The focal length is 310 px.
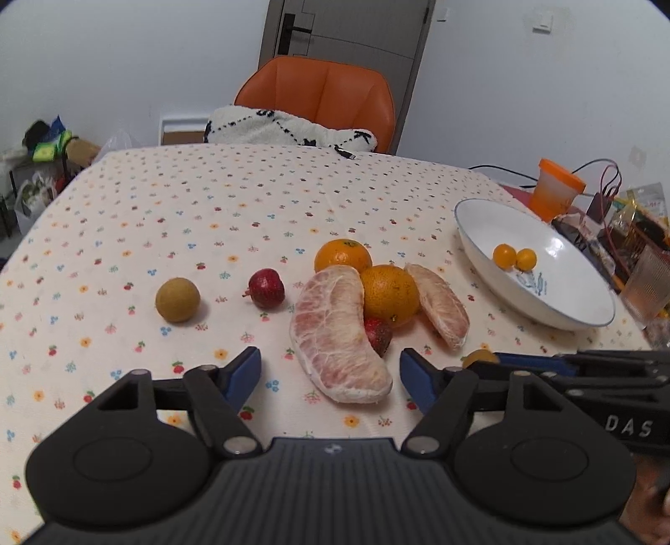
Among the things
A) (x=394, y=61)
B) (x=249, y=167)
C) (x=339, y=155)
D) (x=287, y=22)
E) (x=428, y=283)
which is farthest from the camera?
(x=394, y=61)

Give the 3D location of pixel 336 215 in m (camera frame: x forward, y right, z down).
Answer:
(0.310, 0.003, -0.065)

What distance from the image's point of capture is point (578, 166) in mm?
733

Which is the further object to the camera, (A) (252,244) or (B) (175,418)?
(A) (252,244)

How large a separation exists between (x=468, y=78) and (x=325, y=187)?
1.30 meters

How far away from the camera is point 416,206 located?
1.207 feet

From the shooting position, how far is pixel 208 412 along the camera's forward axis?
0.07 m

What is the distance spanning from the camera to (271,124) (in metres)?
0.75

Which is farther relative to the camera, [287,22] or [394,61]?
[394,61]

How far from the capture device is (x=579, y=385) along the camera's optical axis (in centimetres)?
9.5

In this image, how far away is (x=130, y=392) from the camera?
80mm

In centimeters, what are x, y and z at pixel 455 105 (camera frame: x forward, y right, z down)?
(125.4, 58.9, -84.5)

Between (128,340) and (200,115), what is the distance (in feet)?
5.30

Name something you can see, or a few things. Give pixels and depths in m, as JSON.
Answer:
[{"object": "large peeled pomelo segment", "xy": [335, 336], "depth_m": 0.161}, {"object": "dark red fruit", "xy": [379, 336], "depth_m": 0.170}]

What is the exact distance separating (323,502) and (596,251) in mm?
574

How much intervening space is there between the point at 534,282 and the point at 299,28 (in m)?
1.61

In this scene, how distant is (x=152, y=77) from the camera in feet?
3.71

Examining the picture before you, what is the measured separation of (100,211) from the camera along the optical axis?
9.63 inches
